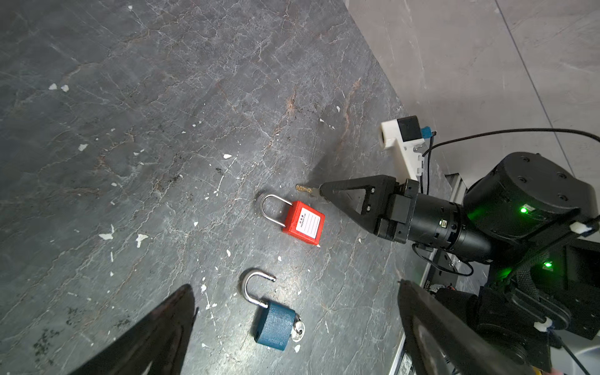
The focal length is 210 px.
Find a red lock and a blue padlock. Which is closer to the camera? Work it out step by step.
Red lock: at (305, 220), depth ≈ 26.1 cm
Blue padlock: at (280, 323), depth ≈ 22.7 cm
Comparison: 22.7 < 26.1
Closer to the camera: blue padlock
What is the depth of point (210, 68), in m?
0.258
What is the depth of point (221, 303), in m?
0.214
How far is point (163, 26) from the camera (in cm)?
23.8
